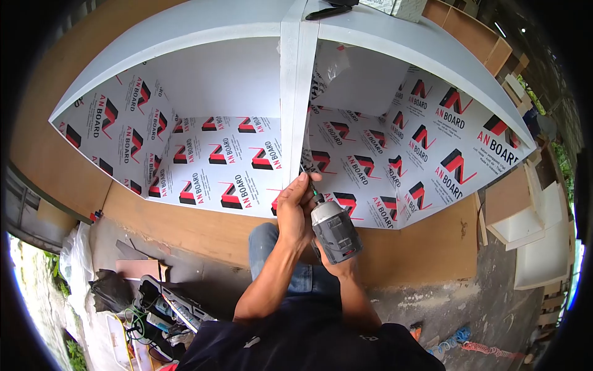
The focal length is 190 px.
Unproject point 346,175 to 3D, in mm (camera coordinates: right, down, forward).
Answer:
(227, -95, 874)

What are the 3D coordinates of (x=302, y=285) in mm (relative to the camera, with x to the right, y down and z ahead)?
(14, 284, 563)

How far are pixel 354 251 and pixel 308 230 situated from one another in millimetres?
91

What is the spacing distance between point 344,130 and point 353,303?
85.9 centimetres

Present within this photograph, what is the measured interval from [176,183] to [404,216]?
1.088 meters

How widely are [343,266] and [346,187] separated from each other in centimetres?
56.6

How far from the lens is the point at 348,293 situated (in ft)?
1.173

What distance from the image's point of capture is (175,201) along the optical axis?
0.784 metres

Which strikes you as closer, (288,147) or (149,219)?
(288,147)

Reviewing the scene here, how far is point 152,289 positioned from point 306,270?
25.31 inches

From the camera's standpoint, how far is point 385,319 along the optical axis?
73.8 centimetres

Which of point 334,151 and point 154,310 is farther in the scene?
point 334,151

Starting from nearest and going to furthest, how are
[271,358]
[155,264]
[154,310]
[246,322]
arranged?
[271,358], [246,322], [154,310], [155,264]

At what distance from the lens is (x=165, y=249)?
81.3cm

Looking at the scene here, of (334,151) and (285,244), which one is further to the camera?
(334,151)

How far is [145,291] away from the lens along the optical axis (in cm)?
52.8

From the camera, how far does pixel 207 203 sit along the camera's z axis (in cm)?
79.3

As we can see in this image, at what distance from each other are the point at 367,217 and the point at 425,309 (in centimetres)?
65.9

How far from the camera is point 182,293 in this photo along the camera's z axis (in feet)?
2.344

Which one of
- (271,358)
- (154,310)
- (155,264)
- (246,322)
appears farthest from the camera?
(155,264)

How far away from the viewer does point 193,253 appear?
81.1 centimetres

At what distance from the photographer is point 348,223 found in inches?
11.75

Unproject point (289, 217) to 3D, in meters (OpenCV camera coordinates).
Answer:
(-0.014, 0.034, 0.311)
